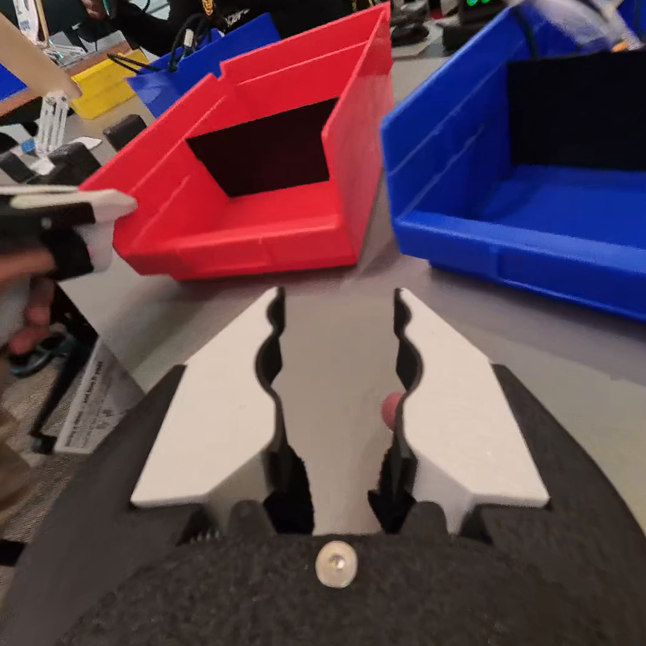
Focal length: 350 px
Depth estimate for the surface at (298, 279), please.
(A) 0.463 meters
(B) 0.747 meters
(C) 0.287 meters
(C)
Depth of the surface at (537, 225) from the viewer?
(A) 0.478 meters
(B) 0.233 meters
(B)
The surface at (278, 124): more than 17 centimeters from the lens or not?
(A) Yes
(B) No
(A)
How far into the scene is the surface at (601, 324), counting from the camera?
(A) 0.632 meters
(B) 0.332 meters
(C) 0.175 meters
(C)
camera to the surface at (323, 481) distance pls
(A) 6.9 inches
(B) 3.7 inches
(A)
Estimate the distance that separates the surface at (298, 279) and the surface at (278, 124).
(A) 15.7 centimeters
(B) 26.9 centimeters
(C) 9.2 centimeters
(A)
